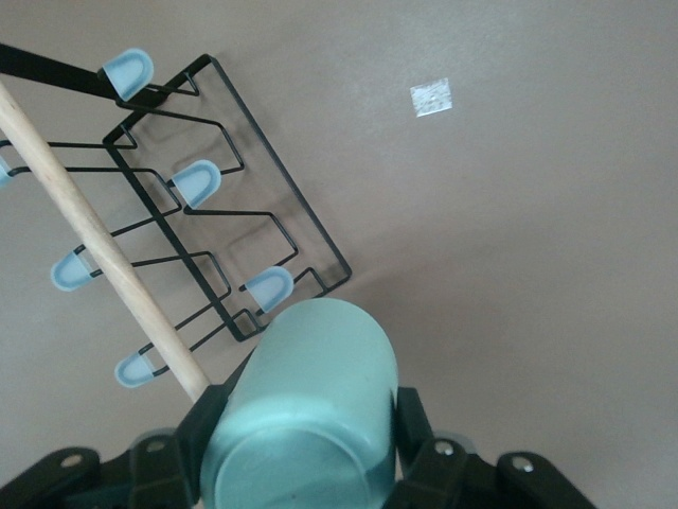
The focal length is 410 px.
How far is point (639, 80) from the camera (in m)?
0.31
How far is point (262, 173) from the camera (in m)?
0.37
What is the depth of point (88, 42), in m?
0.36
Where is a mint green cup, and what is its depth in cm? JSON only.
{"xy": [302, 439], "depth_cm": 11.2}
